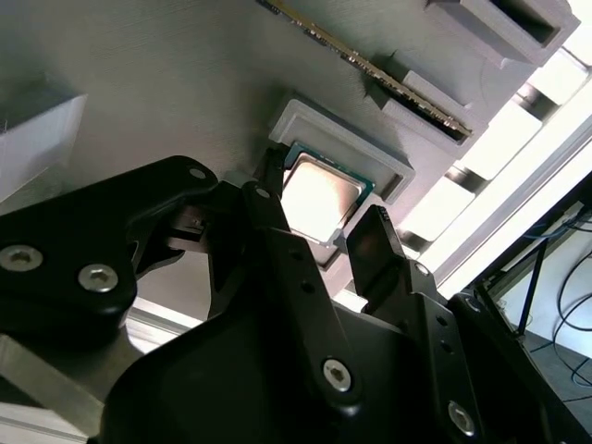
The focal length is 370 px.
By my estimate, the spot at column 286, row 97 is 137 mm from the camera.
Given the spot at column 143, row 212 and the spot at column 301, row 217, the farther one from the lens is the spot at column 301, row 217.
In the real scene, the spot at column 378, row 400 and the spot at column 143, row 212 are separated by 66 mm, point to point.
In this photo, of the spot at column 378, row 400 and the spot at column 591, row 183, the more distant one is the spot at column 591, row 183.
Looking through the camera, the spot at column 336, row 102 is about 140 mm away.
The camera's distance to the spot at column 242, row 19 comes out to 125 mm.
